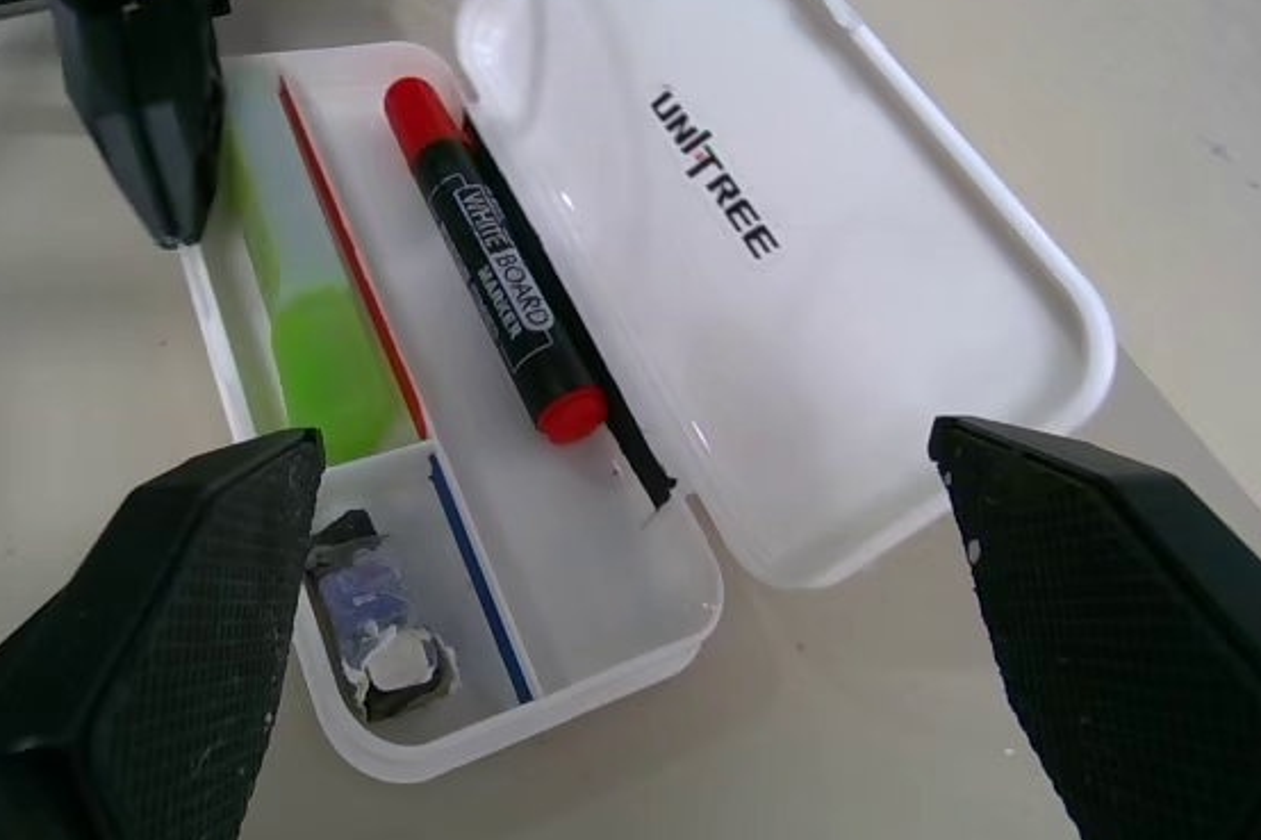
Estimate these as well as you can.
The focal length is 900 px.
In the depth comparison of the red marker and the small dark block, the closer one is the small dark block.
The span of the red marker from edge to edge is 0.016 m.
